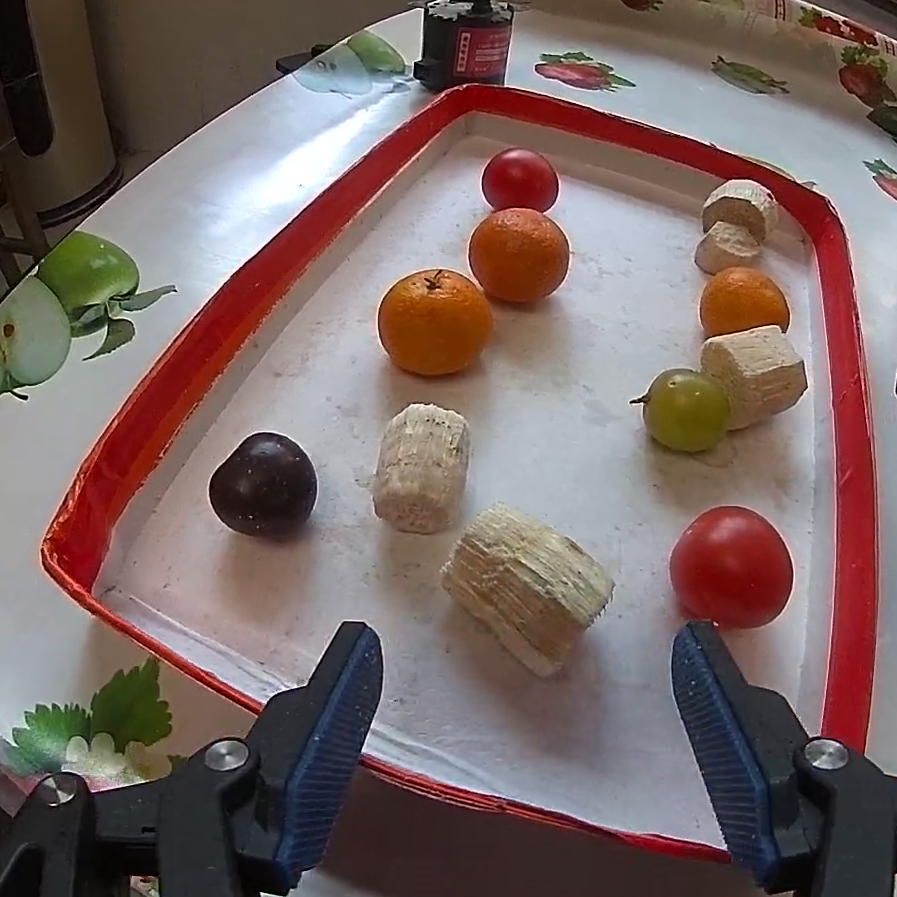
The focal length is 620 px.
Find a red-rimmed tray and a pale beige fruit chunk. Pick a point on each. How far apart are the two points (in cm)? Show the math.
Red-rimmed tray: at (581, 750), depth ≈ 13.9 cm
Pale beige fruit chunk: at (514, 569), depth ≈ 13.6 cm
Difference in the image plane ≈ 4.9 cm
Depth difference = 13.9 − 13.6 = 0.3 cm
Distance = √(difference in the image plane² + depth difference²) = √(4.9² + 0.3²) = 4.9 cm
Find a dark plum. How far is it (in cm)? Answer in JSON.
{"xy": [264, 488], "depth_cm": 14.3}
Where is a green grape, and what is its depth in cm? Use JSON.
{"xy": [686, 407], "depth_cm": 17.9}
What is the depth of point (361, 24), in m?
1.187
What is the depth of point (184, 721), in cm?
12.6
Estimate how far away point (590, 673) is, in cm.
15.0
